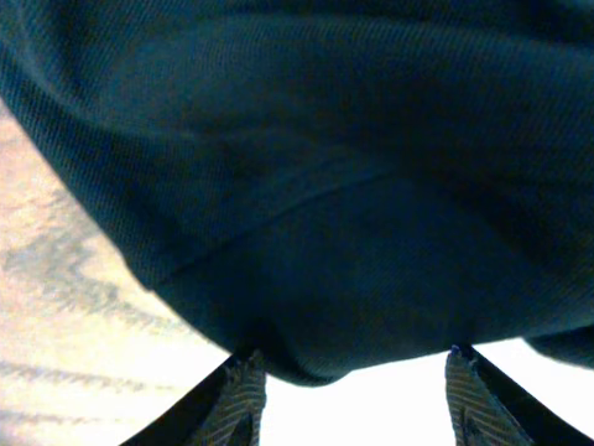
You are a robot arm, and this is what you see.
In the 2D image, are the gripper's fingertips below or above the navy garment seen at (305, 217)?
below
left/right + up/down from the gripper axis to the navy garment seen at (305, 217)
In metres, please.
left: 0.012 metres and up: 0.029 metres
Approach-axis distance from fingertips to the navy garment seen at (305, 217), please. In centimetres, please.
2.1 centimetres
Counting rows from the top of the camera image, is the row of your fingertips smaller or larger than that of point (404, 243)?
larger
